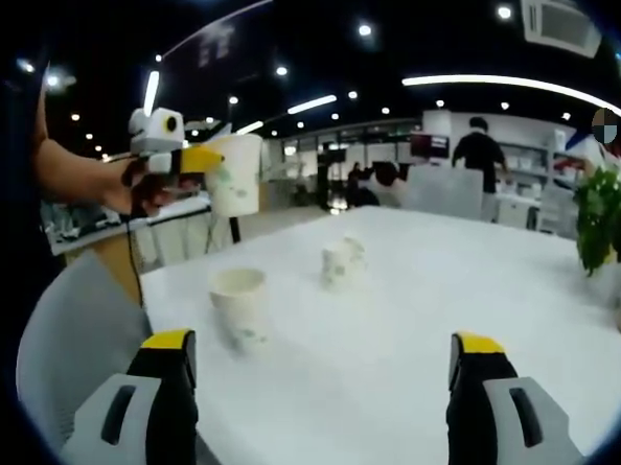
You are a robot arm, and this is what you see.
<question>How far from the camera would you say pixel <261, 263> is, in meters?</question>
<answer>Approx. 0.547 m.</answer>
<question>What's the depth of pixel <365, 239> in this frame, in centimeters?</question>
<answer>Approx. 69.3 cm.</answer>
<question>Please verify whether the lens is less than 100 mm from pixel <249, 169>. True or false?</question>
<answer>False.</answer>
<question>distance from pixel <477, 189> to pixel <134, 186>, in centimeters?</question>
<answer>Approx. 126.4 cm.</answer>
